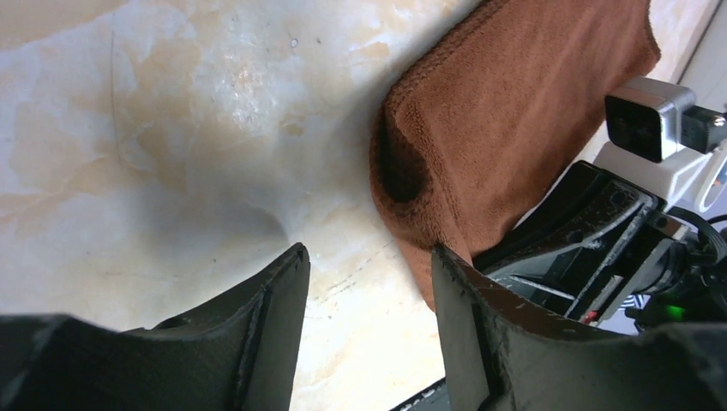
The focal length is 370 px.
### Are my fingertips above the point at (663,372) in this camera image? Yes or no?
yes

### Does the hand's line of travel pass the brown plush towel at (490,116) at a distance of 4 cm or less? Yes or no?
no

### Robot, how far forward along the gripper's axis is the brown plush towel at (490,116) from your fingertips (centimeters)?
about 7.8 cm

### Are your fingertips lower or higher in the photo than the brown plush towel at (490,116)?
lower

